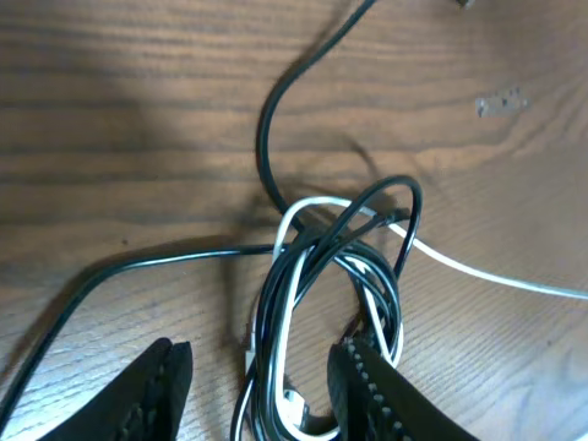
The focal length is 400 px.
[INFO] farther one between the spot at (229, 257) and the spot at (376, 114): the spot at (376, 114)
[INFO] the spot at (467, 67) distance to camera: 302 mm
[INFO] the spot at (107, 370) depth: 140 mm
[INFO] the spot at (135, 303) depth (from camera): 148 mm
